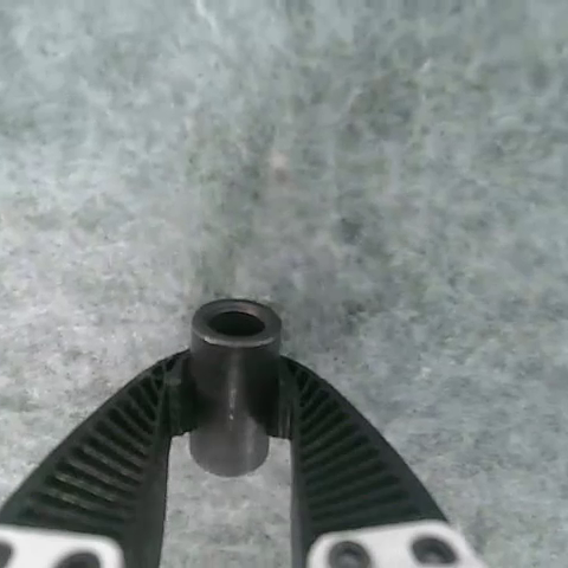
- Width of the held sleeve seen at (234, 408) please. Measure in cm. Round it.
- 2 cm
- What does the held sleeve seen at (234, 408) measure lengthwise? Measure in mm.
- 39 mm
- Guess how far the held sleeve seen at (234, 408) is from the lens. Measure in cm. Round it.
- 11 cm
